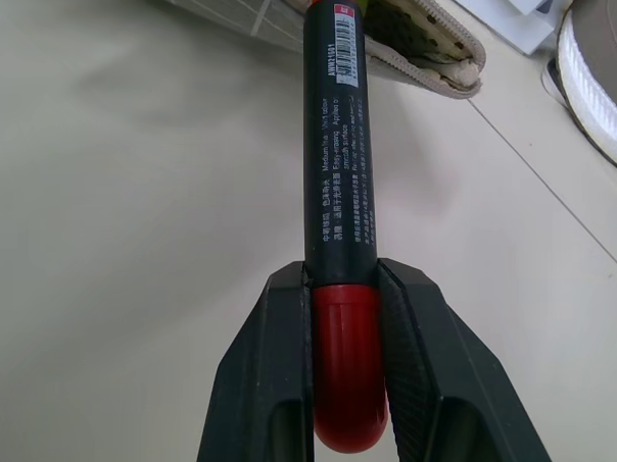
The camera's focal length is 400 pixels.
- Estimate the camera's range to the red marker located at (338, 133).
- 9.5 centimetres
- Given the spot at pixel (357, 159) and the spot at pixel (188, 134), return the one farther from the camera.
- the spot at pixel (188, 134)
- Does the camera see the spot at pixel (505, 153) from a shorter distance than the spot at pixel (134, 136)? Answer yes or no.
- no
- I'd like the distance from the camera to the spot at pixel (340, 222).
- 8.9 centimetres
- how far the spot at pixel (341, 108) from the red marker located at (338, 133)
- 0.7 centimetres
- Distance of the spot at pixel (553, 91) from the lens?
- 32.3 centimetres
- how about the spot at pixel (341, 108), is it farther than 6.5 centimetres from the camera
Answer yes or no.
- yes
